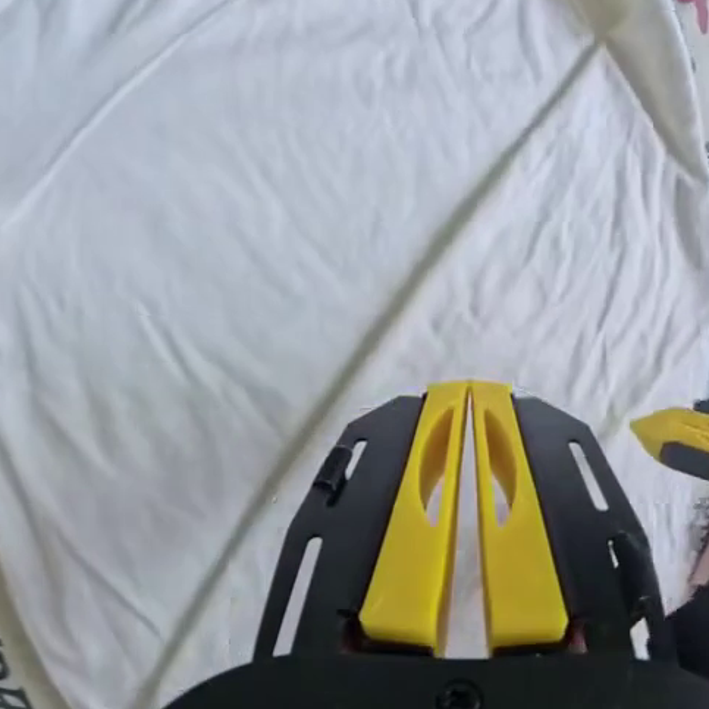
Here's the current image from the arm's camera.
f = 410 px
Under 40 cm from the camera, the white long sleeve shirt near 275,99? Yes
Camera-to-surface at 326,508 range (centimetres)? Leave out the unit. 8.3
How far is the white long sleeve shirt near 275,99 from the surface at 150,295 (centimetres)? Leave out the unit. 9.2
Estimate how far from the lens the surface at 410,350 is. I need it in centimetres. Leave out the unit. 17.3
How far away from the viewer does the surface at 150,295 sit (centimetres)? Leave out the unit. 15.0
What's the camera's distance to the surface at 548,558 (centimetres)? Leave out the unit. 6.2
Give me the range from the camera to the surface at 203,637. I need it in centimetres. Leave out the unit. 15.7
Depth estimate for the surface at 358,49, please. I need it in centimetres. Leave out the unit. 16.1
